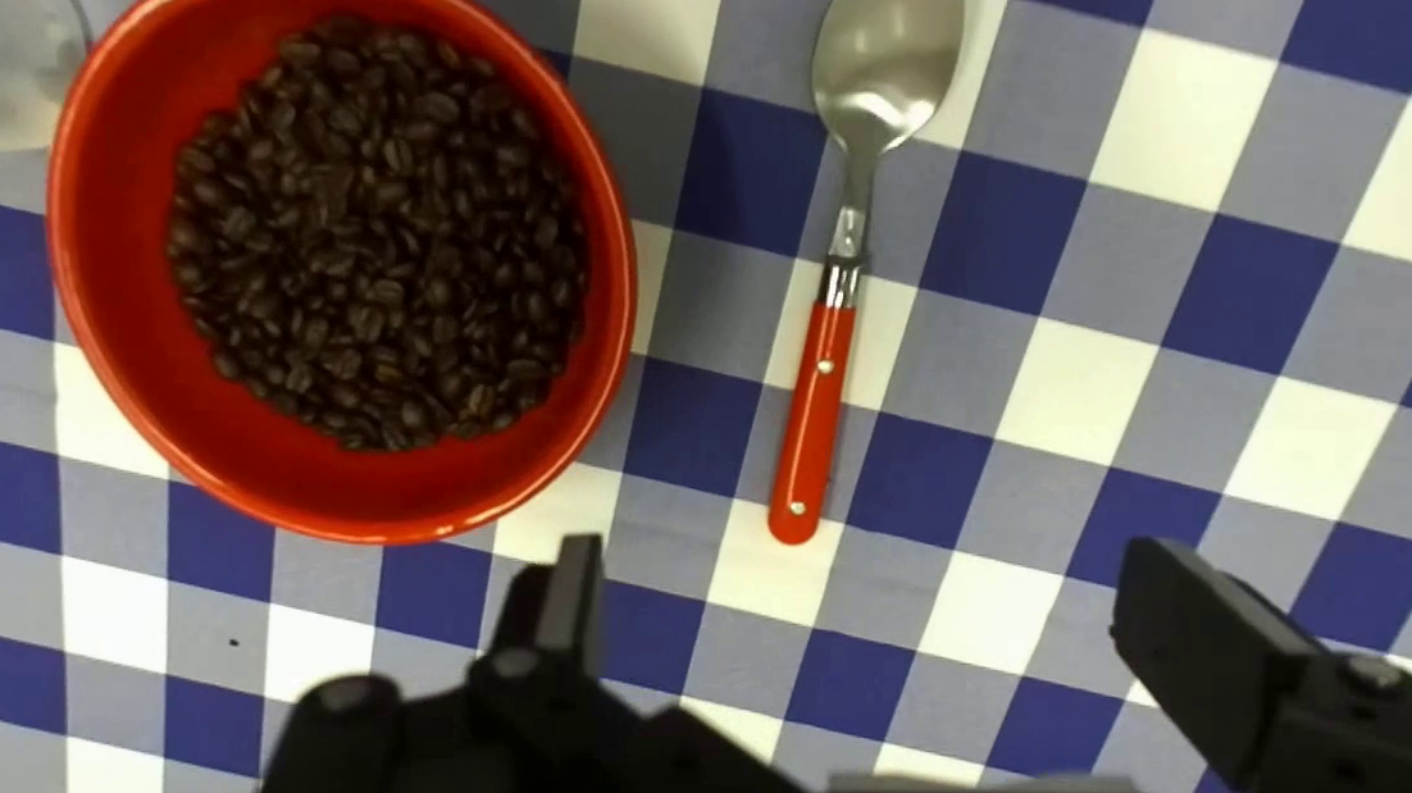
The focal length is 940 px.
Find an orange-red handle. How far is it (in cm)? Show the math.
Location: (818, 388)
Edge pixels: (788, 542), (838, 307)
Apparent span = √((838 - 788)² + (542 - 307)²) = 240 px
Physical span ≈ 8.3 cm
Depth = focal length × physical span / apparent span = 940 × 8.3 / 240 = 32.5 cm
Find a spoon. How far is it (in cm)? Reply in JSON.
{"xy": [887, 46], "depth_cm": 27.2}
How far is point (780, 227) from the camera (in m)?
0.30
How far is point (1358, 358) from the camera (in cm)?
30.2
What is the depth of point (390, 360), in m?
0.30
